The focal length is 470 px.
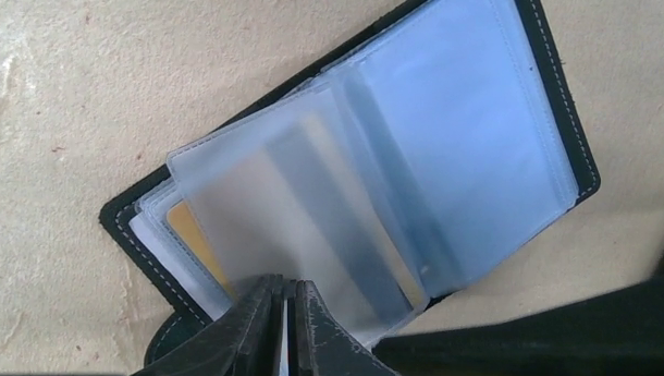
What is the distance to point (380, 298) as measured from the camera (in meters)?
0.167

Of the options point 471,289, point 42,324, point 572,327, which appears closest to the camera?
point 572,327

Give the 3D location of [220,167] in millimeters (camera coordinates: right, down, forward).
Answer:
(-33, -6, 138)

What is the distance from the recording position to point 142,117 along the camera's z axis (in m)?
0.134

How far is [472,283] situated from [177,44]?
135 mm

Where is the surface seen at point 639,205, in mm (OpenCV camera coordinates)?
(140, 8, 219)

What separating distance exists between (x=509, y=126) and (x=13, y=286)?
16.9cm

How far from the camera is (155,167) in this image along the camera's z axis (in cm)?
13.9

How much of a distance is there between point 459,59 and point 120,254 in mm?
124

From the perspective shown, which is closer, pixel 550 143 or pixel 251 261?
pixel 251 261

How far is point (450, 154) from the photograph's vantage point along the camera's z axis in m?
0.164

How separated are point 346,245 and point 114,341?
0.271ft

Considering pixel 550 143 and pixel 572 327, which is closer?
pixel 572 327

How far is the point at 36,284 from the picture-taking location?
13.5cm

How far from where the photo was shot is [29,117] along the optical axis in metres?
0.123

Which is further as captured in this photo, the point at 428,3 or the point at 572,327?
the point at 428,3

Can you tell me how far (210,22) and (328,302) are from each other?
0.097 meters

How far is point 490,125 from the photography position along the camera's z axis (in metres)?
0.166

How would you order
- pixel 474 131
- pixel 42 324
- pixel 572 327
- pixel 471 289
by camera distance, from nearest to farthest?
pixel 572 327 < pixel 42 324 < pixel 474 131 < pixel 471 289

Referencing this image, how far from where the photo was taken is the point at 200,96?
138mm

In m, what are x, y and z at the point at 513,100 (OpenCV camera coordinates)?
(0.062, -0.030, 0.167)

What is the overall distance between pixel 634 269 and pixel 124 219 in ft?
0.753

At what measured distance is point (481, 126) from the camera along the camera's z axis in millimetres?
165
